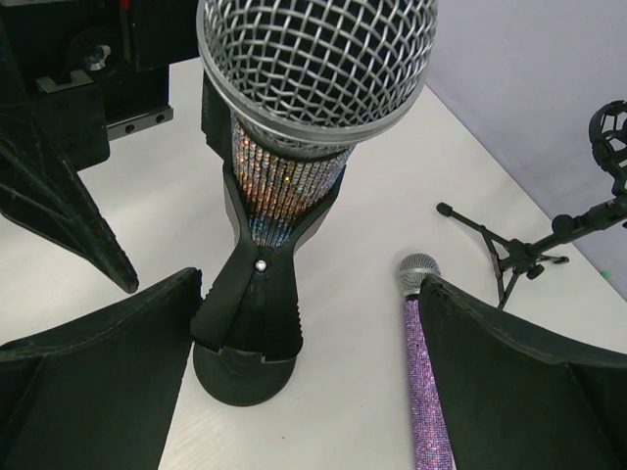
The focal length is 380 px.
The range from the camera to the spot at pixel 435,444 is 38 cm.
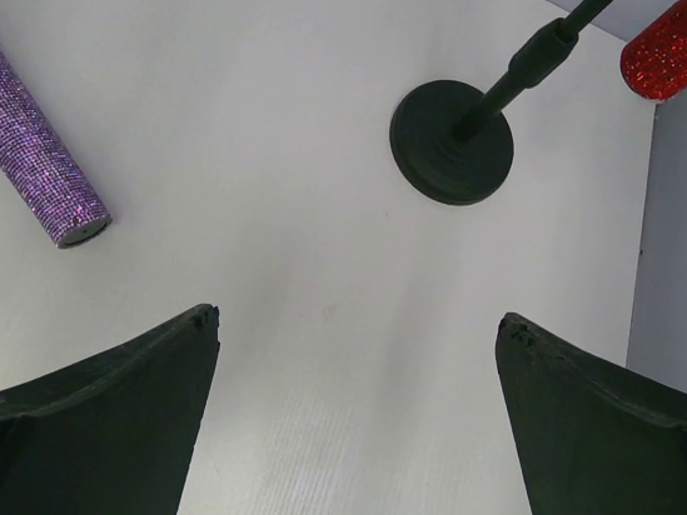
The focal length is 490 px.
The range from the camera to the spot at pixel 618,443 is 7 cm.
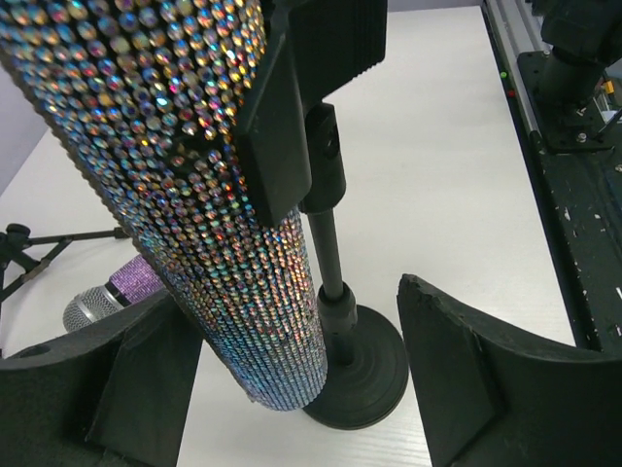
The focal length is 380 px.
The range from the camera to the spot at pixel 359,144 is 50 cm.
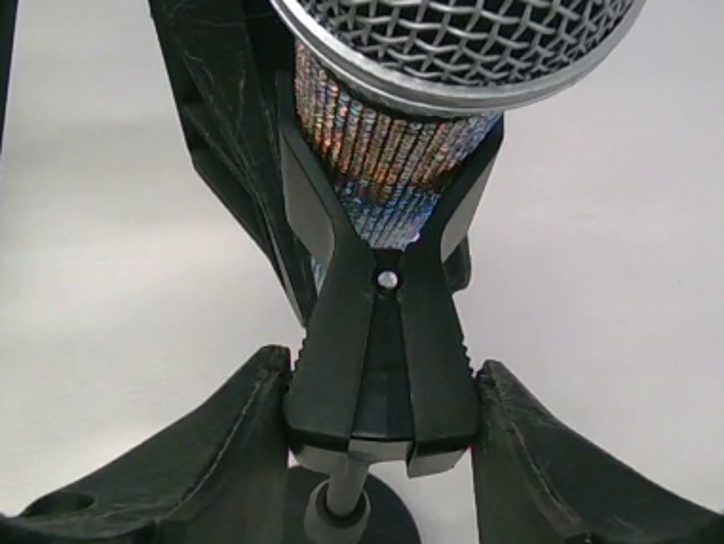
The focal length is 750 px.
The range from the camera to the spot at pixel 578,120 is 58 cm.
